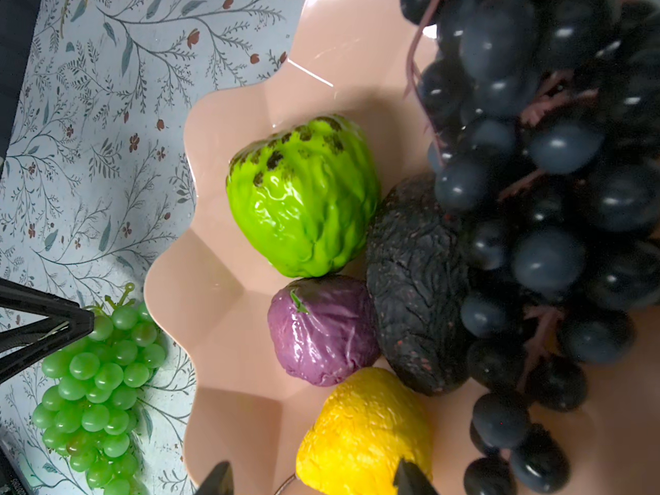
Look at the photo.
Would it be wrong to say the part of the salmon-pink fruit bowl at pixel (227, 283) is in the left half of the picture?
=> no
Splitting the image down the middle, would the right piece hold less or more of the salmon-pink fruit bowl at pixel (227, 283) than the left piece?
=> less
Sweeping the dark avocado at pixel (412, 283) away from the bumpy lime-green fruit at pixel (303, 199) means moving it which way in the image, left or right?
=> right
